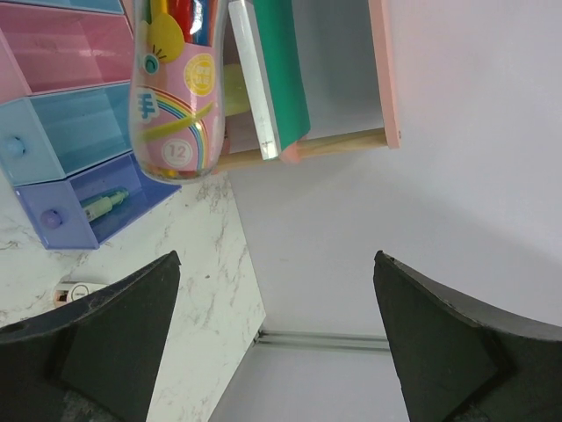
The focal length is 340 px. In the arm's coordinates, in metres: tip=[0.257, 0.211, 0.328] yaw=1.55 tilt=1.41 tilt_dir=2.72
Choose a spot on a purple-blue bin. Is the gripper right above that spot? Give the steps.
Purple-blue bin: pixel (51, 206)
Spot straight below the gripper: left of the image
Gap right in the image ≈ 0.074 m
Gap up in the image ≈ 0.080 m
Image right, in the arm's axes = (cos(yaw), sin(yaw)) = (cos(1.55), sin(1.55)) = (0.021, 1.000)
Image up, in the arm's axes = (-sin(yaw), cos(yaw)) = (-1.000, 0.021)
Move = gap right × image right + gap up × image up = 0.074 × (0.021, 1.000) + 0.080 × (-1.000, 0.021) = (-0.078, 0.076) m
Goal = tip + move = (0.257, 0.211) + (-0.078, 0.076) = (0.179, 0.287) m
Distance to move = √((-0.078)² + 0.076²) = 0.109 m
Lined up (within 0.02 m)? 0.109 ≥ 0.02, so no
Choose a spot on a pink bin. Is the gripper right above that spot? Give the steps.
Pink bin: pixel (54, 48)
Spot straight below the gripper: left of the image
Gap right in the image ≈ 0.064 m
Gap up in the image ≈ 0.271 m
Image right, in the arm's axes = (cos(yaw), sin(yaw)) = (cos(1.55), sin(1.55)) = (0.021, 1.000)
Image up, in the arm's axes = (-sin(yaw), cos(yaw)) = (-1.000, 0.021)
Move = gap right × image right + gap up × image up = 0.064 × (0.021, 1.000) + 0.271 × (-1.000, 0.021) = (-0.270, 0.070) m
Goal = tip + move = (0.257, 0.211) + (-0.270, 0.070) = (-0.013, 0.281) m
Distance to move = √((-0.270)² + 0.070²) = 0.279 m
Lined up (within 0.02 m)? 0.279 ≥ 0.02, so no
